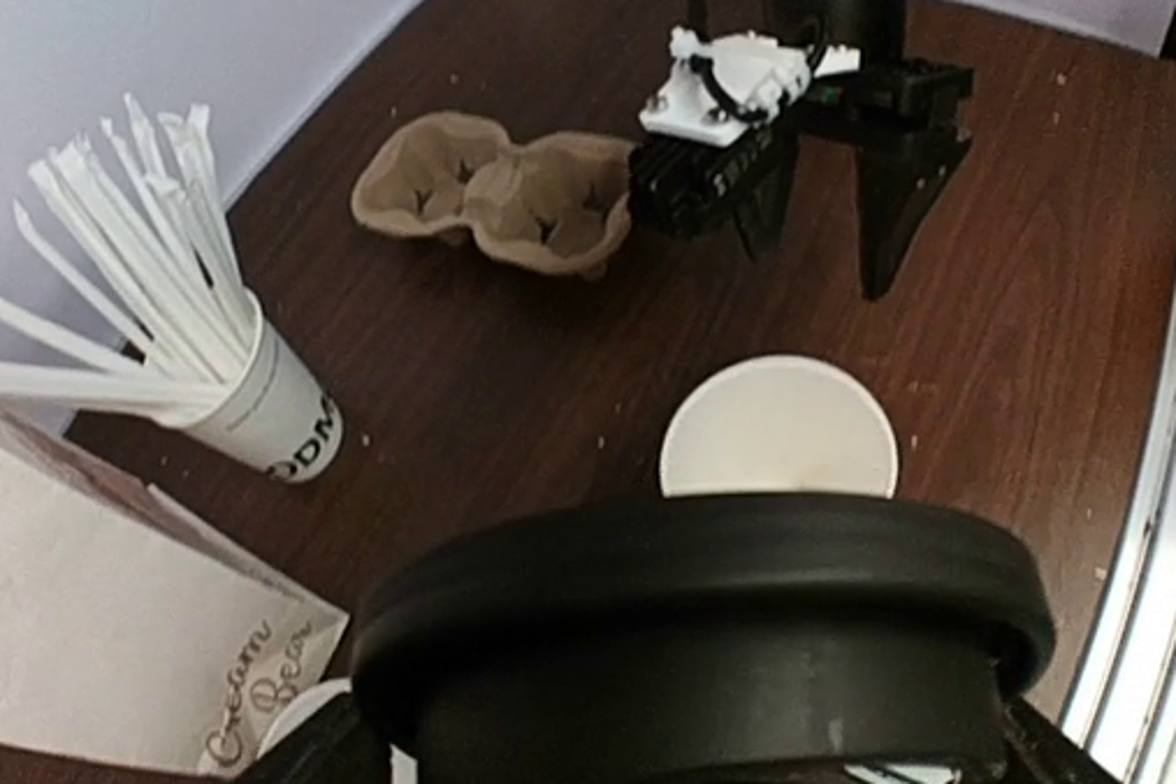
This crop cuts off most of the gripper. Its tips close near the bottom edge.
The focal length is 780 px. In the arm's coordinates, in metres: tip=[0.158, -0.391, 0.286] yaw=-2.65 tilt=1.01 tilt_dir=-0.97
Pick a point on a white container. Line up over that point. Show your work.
White container: pixel (775, 425)
Where the gripper would land: (679, 749)
Gap right in the image ≈ 0.008 m
Gap up in the image ≈ 0.131 m
Image right, in the arm's axes = (cos(yaw), sin(yaw)) = (cos(-2.65), sin(-2.65)) = (-0.882, -0.472)
Image up, in the arm's axes = (-sin(yaw), cos(yaw)) = (0.472, -0.882)
Move = gap right * image right + gap up * image up = 0.008 * (-0.882, -0.472) + 0.131 * (0.472, -0.882) = (0.055, -0.119) m
Target = tip + move = (0.158, -0.391) + (0.055, -0.119) = (0.213, -0.510) m
Length of the move = sqrt(0.055^2 + (-0.119)^2) = 0.131 m
Lined up to begin with (within 0.02 m)? 0.131 >= 0.02, so no
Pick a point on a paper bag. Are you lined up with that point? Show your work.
Paper bag: pixel (96, 625)
Where the gripper would land: (679, 749)
Gap right in the image ≈ -0.256 m
Gap up in the image ≈ 0.028 m
Image right, in the arm's axes = (cos(yaw), sin(yaw)) = (cos(-2.65), sin(-2.65)) = (-0.882, -0.472)
Image up, in the arm's axes = (-sin(yaw), cos(yaw)) = (0.472, -0.882)
Move = gap right * image right + gap up * image up = -0.256 * (-0.882, -0.472) + 0.028 * (0.472, -0.882) = (0.239, 0.096) m
Target = tip + move = (0.158, -0.391) + (0.239, 0.096) = (0.397, -0.295) m
Length of the move = sqrt(0.239^2 + 0.096^2) = 0.258 m
Lined up (within 0.02 m)? 0.258 >= 0.02, so no
